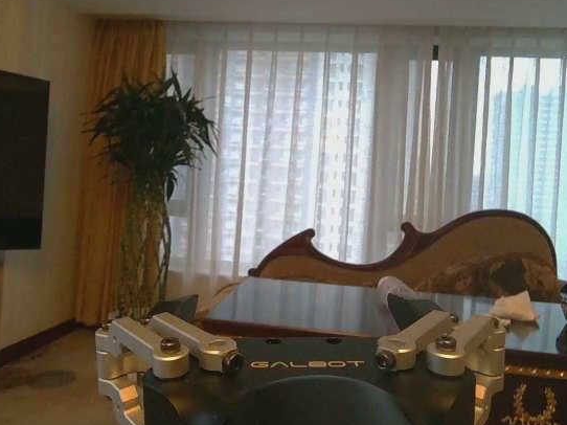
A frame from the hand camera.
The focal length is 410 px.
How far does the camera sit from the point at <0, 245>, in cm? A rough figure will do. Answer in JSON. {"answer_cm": 203}
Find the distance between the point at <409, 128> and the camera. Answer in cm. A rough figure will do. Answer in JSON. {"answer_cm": 285}
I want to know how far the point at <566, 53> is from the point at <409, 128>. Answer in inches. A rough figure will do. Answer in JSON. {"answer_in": 44}
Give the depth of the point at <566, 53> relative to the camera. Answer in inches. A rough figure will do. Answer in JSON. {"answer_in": 108}
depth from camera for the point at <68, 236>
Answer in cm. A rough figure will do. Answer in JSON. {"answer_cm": 279}
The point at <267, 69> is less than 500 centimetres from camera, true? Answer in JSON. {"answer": true}
